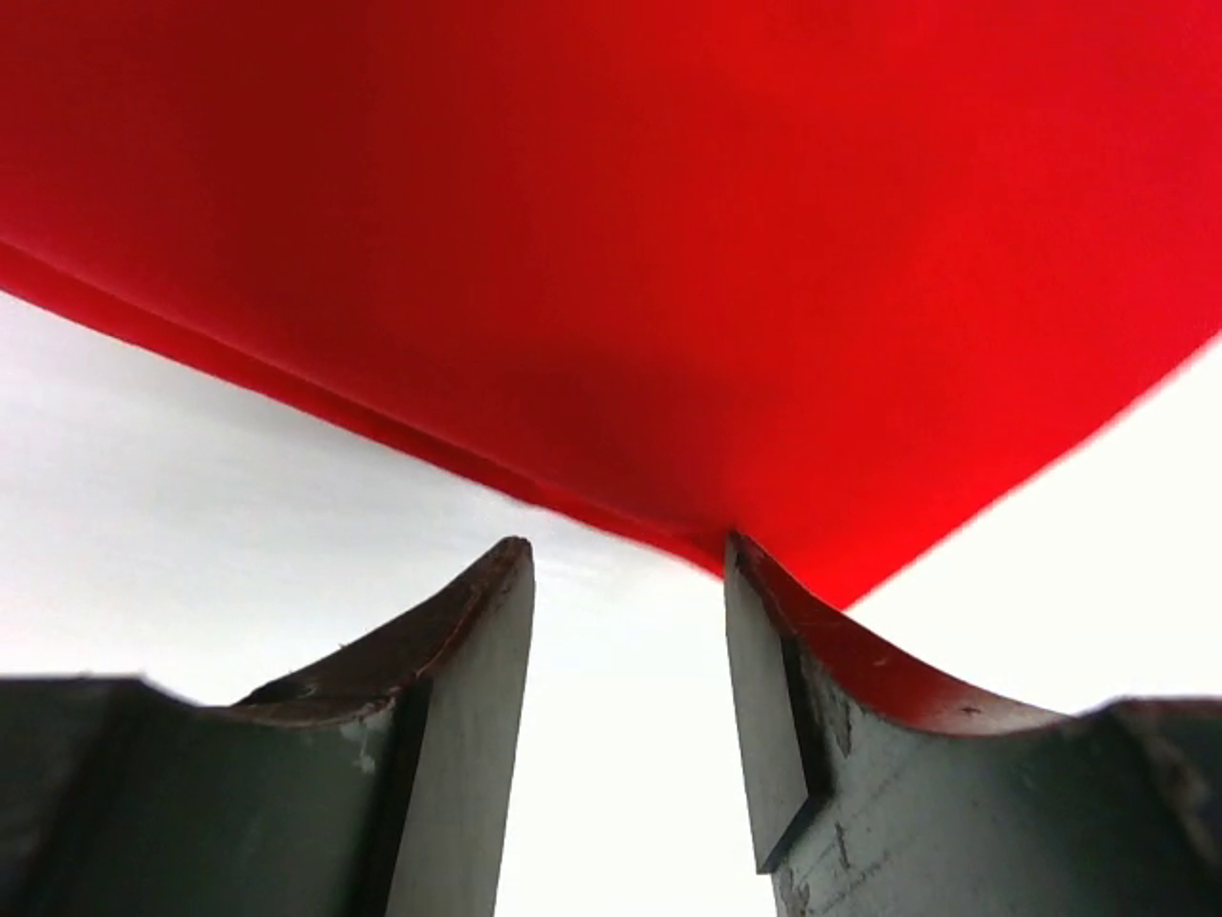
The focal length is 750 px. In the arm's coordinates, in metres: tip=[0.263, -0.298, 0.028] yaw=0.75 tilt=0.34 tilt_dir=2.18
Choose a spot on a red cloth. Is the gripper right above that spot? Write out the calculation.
Red cloth: pixel (795, 272)
Spot straight below the gripper: (622, 505)
Offset right in the image ≈ 0.034 m
Offset up in the image ≈ 0.049 m
Image right, in the arm's axes = (cos(yaw), sin(yaw)) = (cos(0.75), sin(0.75)) = (0.732, 0.682)
Image up, in the arm's axes = (-sin(yaw), cos(yaw)) = (-0.682, 0.732)
Move = offset right × image right + offset up × image up = 0.034 × (0.732, 0.682) + 0.049 × (-0.682, 0.732) = (-0.009, 0.059) m
Goal = tip + move = (0.263, -0.298) + (-0.009, 0.059) = (0.254, -0.239) m
Length of the move = √((-0.009)² + 0.059²) = 0.060 m
Lined up (within 0.02 m)? 0.060 ≥ 0.02, so no
